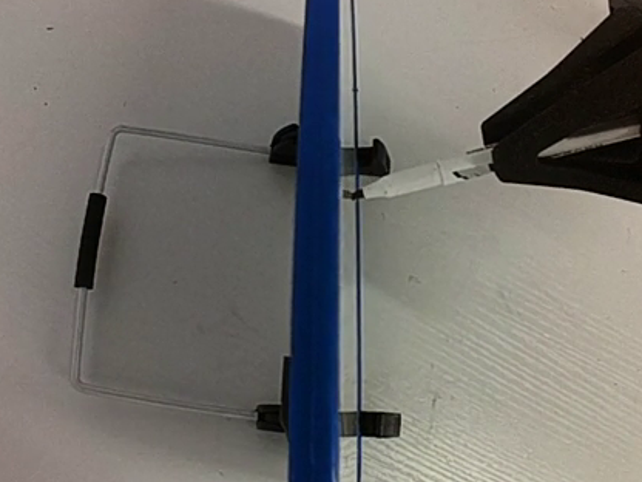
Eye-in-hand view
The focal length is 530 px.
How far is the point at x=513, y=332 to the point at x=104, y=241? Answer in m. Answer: 0.252 metres.
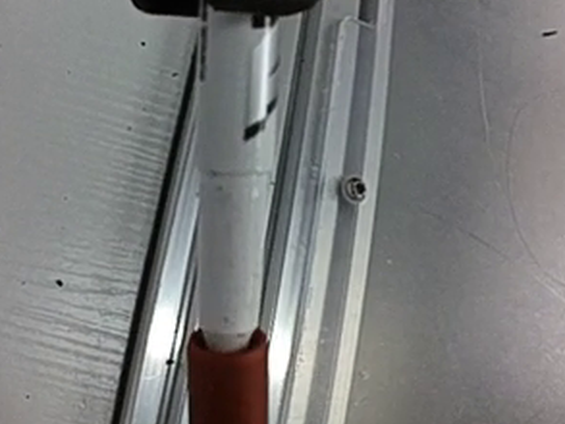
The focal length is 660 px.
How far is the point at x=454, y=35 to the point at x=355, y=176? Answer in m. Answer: 0.113 metres.
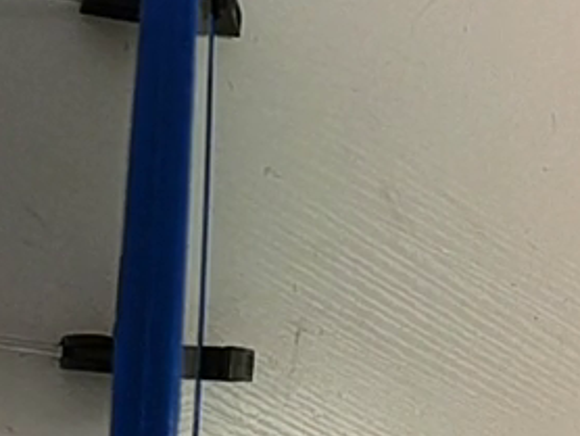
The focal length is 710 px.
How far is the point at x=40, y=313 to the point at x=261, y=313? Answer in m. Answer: 0.092 metres.
